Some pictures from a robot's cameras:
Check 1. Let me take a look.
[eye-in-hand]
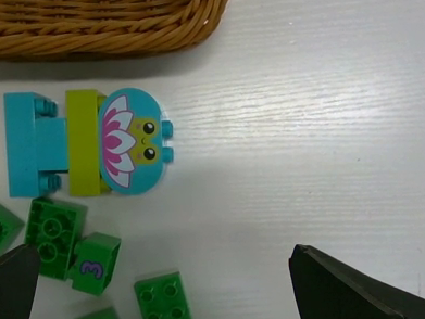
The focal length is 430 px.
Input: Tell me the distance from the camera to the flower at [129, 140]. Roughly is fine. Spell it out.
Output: twenty-five centimetres
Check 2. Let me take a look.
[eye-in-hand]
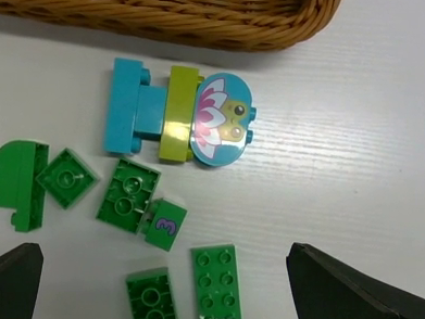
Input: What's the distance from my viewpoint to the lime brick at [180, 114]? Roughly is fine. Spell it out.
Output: twenty-nine centimetres
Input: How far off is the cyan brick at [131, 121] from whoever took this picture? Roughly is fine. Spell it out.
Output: twenty-nine centimetres
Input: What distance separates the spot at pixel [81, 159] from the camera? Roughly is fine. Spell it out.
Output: thirty centimetres
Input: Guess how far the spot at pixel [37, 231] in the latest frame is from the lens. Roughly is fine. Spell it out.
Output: thirty-one centimetres
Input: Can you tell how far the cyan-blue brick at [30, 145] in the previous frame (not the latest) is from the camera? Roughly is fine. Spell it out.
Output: twenty-five centimetres
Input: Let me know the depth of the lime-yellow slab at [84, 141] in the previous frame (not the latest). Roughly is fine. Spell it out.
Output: twenty-five centimetres
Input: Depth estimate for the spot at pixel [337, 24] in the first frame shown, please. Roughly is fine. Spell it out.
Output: twenty-eight centimetres
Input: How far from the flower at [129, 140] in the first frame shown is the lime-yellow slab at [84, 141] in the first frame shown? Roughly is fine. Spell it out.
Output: three centimetres
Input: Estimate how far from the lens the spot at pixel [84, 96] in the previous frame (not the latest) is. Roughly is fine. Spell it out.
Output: twenty-five centimetres
